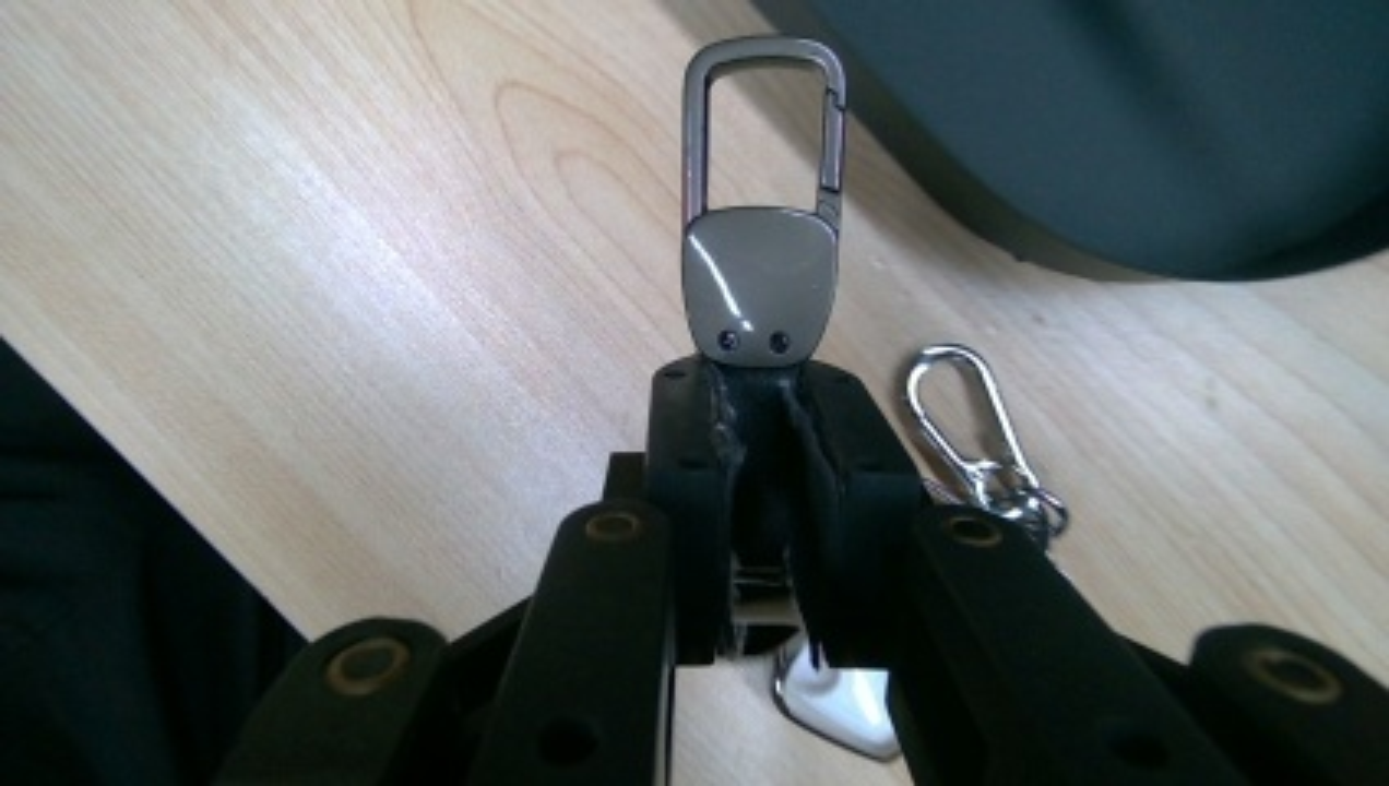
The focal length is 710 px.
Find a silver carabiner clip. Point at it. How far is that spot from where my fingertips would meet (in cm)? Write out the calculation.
Where the fingertips would meet: pixel (749, 434), depth ≈ 11.2 cm
Silver carabiner clip: pixel (1000, 483), depth ≈ 17.4 cm
Ahead = object depth − fingertip depth = 17.4 − 11.2 = 6.2 cm
Right of the fingertips ≈ 6.7 cm
Down from the fingertips ≈ 1.6 cm
Straight-line distance = √(ahead² + right² + down²) = √(6.2² + 6.7² + 1.6²) = 9.3 cm
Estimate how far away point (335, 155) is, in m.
0.175
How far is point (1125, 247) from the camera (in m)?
0.167
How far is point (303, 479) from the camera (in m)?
0.184
